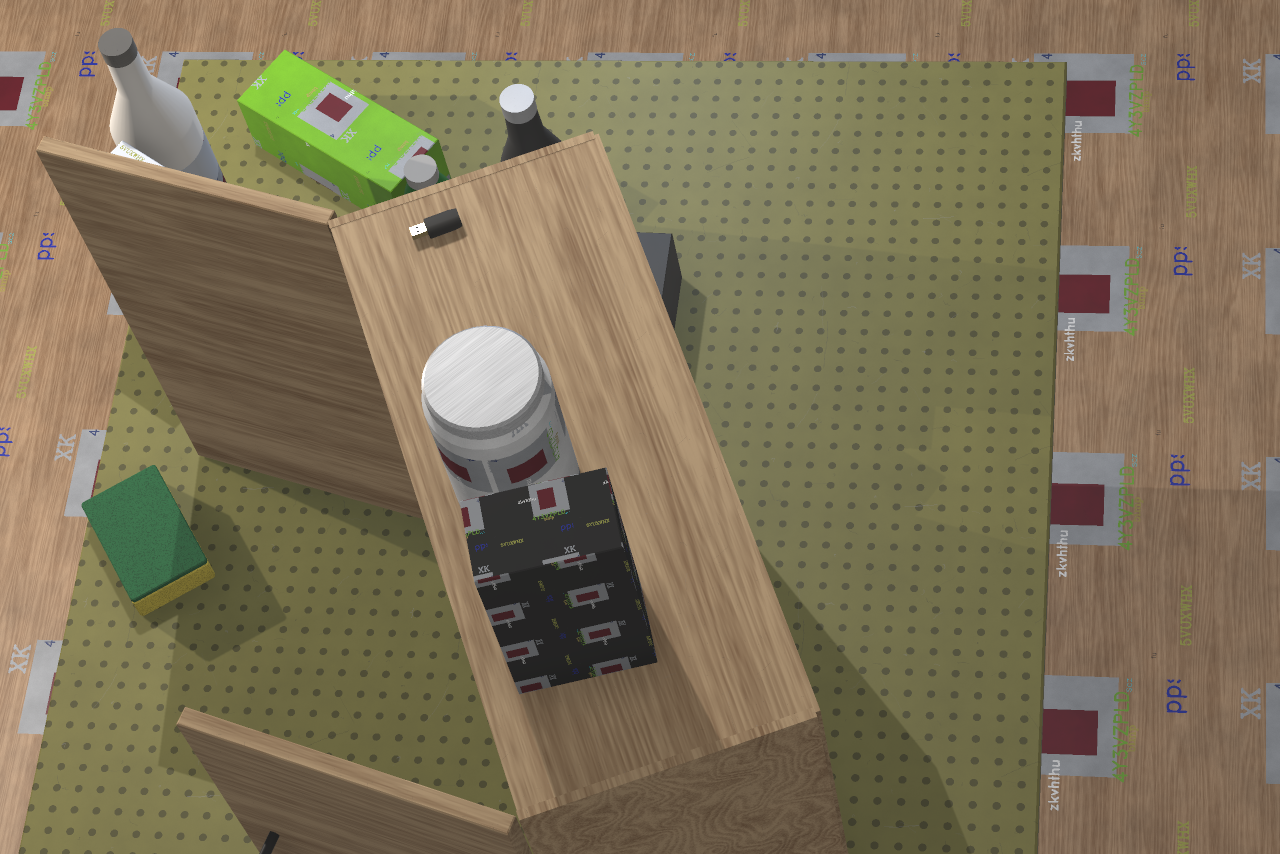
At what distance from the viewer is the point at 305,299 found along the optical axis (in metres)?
2.367

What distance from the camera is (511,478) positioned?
2.013m

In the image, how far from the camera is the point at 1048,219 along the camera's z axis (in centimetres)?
273.8

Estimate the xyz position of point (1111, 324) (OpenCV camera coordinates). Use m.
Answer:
(0.545, -0.118, 3.505)

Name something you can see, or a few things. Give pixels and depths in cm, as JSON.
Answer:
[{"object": "sponge", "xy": [148, 540], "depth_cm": 265.8}, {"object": "box", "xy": [333, 132], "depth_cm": 279.8}]

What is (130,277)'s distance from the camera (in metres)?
2.451

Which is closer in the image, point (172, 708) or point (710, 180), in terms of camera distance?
point (172, 708)

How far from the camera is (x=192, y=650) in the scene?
8.653ft

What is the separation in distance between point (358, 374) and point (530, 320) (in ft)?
1.030

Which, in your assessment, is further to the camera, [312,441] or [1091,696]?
[1091,696]

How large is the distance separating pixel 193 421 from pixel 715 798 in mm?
796

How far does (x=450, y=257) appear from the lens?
7.263 feet

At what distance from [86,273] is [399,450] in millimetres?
1285

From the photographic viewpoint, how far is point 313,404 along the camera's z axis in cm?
253.8

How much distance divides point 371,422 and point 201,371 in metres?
0.158

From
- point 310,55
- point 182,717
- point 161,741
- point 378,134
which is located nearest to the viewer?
point 182,717

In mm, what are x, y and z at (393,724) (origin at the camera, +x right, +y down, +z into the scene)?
(-209, 253, 2577)

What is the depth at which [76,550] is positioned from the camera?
11.609 feet
